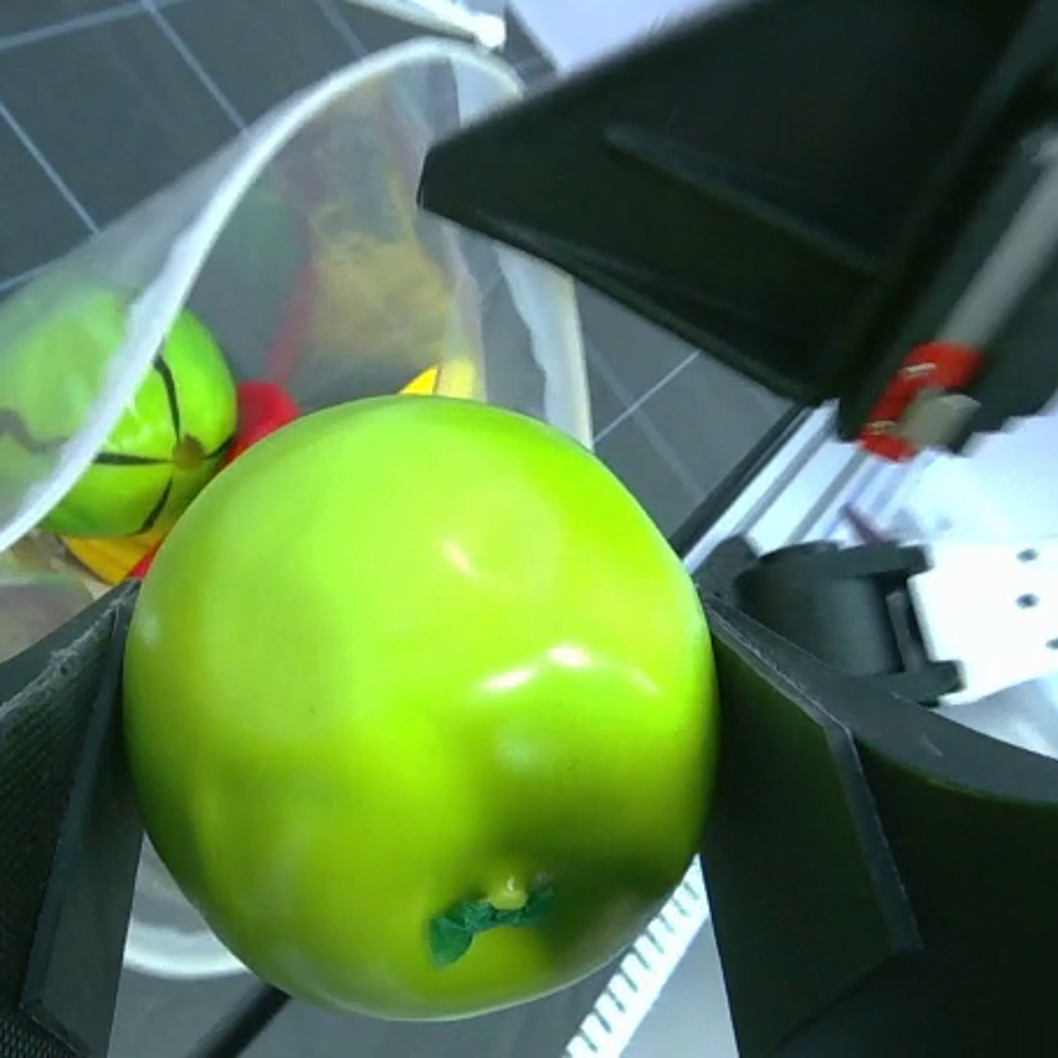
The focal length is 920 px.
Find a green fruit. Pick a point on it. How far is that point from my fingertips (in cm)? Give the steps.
Where the fingertips would meet: pixel (423, 617), depth: about 14.9 cm
Green fruit: pixel (424, 675), depth: about 8.9 cm
Forward = object depth - fingertip depth = 8.9 - 14.9 = -6.0 cm
Right of the fingertips: about 0.1 cm
Down from the fingertips: about -0.2 cm
Total distance = sqrt(forward^2 + right^2 + down^2) = sqrt((-6.0)^2 + 0.1^2 + (-0.2)^2) = 6.0 cm
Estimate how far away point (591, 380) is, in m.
0.53
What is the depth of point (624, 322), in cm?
55.5
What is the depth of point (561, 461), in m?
0.11
